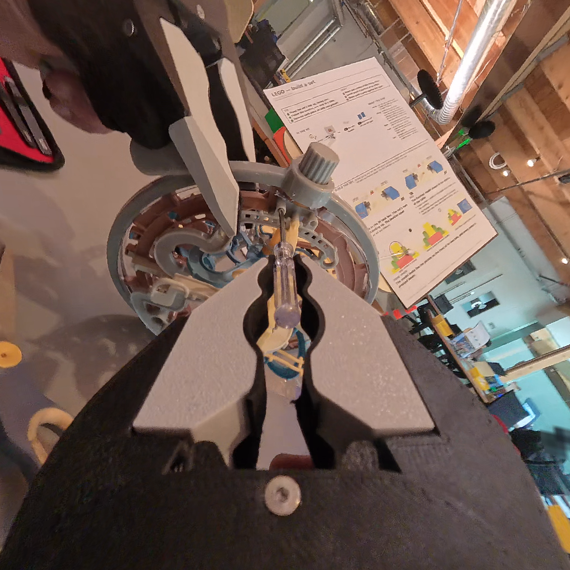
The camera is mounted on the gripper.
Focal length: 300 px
Quick one: point x=86, y=541 nearer the lens than point x=323, y=418? Write 1 for yes and 0 for no. -> 1
Quick one: point x=44, y=31 nearer the lens than point x=270, y=118? Write 1 for yes and 0 for no. -> 1
Quick one: point x=469, y=114 nearer the lens than point x=182, y=383? Write 1 for yes and 0 for no. -> 0
Camera distance of point x=493, y=105 in cm? Round it. Just the number. -> 479
What is the Euclidean distance between point x=44, y=31 and point x=493, y=105 in cm? Round it. Just the number. -> 637
Give an estimate of the distance between point x=469, y=114 and point x=270, y=118. Measure in cm. Round it. Just the number. -> 388
Taking depth into account, what's the distance between point x=323, y=418 and point x=86, y=541 in cm? Round it. Just the number. -> 5
